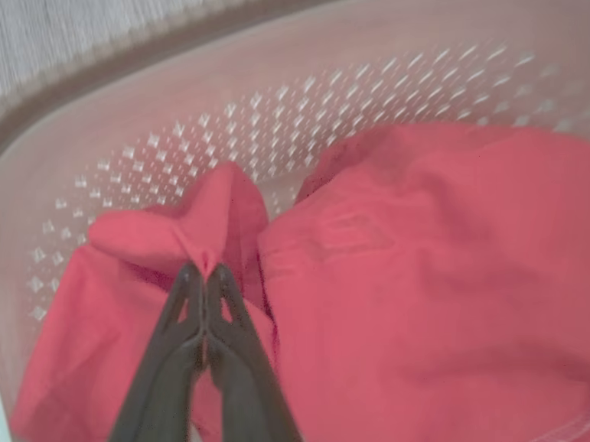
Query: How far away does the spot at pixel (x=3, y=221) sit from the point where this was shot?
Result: About 14.1 centimeters.
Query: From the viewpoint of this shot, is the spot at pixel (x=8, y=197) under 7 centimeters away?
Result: No.
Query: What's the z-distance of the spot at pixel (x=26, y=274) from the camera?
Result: About 15.6 centimeters.
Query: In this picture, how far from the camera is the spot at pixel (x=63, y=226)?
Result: About 16.5 centimeters.
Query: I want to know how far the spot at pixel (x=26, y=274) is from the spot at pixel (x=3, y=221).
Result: About 3.0 centimeters.
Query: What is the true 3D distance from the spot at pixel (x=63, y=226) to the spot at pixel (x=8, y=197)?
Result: About 3.0 centimeters.
